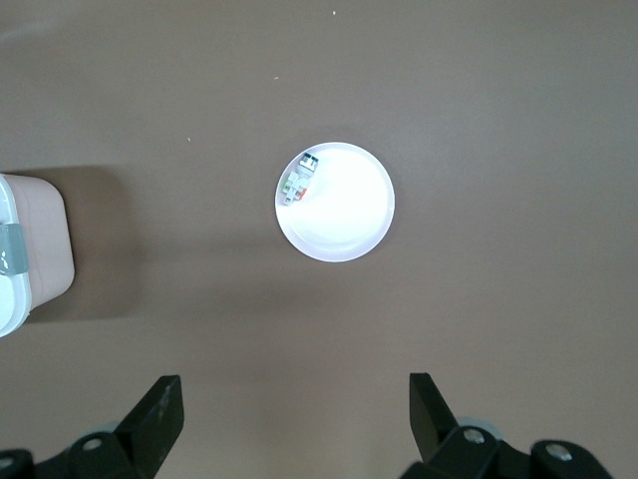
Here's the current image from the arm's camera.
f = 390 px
How far do you reckon the pale pink plate near [348, 215] is from the white lidded box near [35, 250]?
17.9 inches
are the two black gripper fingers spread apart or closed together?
they're spread apart with a wide gap between them.
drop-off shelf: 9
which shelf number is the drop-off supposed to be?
the drop-off is shelf 9.
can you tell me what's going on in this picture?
a round white plate with a small clear and white item near its rim sits on a plain grey-brown surface, with part of a pale container on the left and two black gripper fingers at the bottom.
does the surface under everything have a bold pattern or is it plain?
it's plain, a smooth grey-brown with just a few tiny pale specks.
